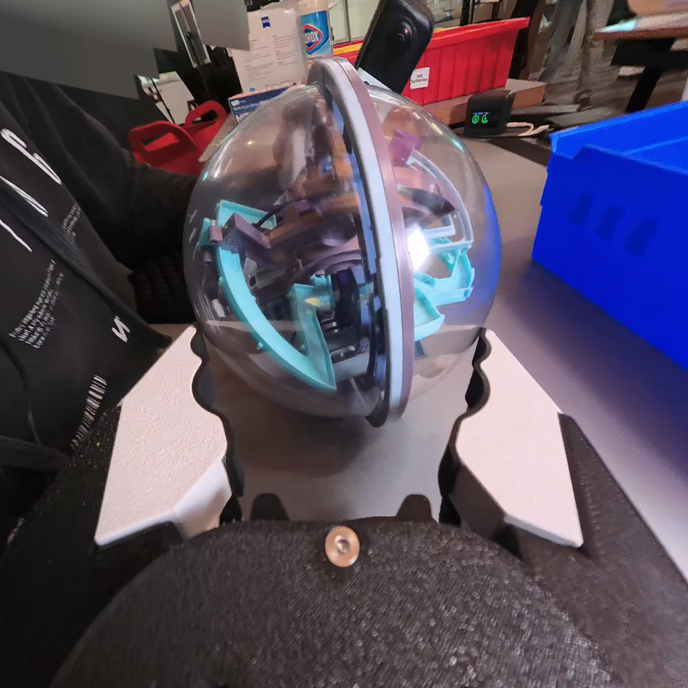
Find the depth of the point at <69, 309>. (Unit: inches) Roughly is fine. Roughly 8 inches.
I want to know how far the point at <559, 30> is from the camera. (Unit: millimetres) Roughly 2662 millimetres.
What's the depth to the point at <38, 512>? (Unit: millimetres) Roughly 57 millimetres.
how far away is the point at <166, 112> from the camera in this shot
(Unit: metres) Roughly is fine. Roughly 4.73 metres.
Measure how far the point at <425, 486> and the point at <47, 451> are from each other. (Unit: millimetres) Roughly 210 millimetres.
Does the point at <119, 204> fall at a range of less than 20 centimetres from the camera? Nope.
